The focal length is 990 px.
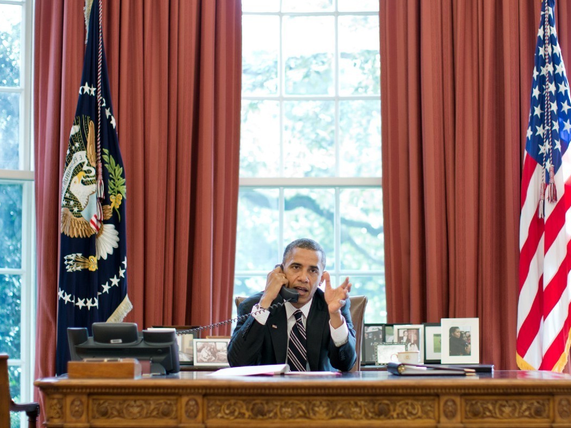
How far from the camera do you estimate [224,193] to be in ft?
17.5

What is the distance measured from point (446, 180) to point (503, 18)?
36.7 inches

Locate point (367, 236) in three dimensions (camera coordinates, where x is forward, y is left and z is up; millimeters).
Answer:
(5571, -468, -127)

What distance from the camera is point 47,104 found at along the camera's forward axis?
209 inches

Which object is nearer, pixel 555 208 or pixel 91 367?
pixel 91 367

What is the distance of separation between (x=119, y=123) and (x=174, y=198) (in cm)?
50

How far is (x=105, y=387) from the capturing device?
327 cm

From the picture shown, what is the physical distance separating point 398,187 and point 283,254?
0.73m

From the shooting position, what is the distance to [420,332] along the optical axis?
472 centimetres

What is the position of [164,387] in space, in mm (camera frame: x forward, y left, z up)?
(3280, 401, -575)

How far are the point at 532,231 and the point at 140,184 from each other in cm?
205

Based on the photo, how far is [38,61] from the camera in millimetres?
5339

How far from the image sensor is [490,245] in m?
5.19

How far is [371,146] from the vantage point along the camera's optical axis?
5.62 meters

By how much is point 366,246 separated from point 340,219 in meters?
0.22

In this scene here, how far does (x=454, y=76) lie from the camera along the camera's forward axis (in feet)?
17.5

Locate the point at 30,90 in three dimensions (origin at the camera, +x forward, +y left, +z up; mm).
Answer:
(5489, 1408, 683)

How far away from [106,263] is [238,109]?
1146 millimetres

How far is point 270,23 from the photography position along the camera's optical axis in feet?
18.6

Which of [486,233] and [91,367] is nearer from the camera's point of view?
[91,367]

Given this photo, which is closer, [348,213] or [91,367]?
[91,367]
